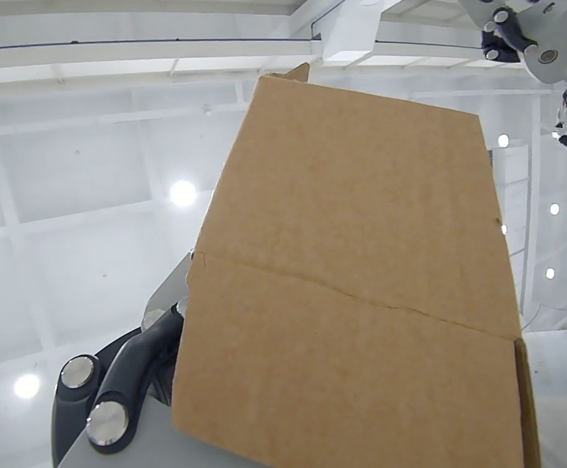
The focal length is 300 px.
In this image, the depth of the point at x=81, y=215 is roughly 5.04m.
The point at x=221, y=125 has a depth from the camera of 5.72m.
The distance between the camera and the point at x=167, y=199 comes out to 5.57m.
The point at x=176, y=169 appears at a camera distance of 5.54m.
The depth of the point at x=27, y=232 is 4.75m.
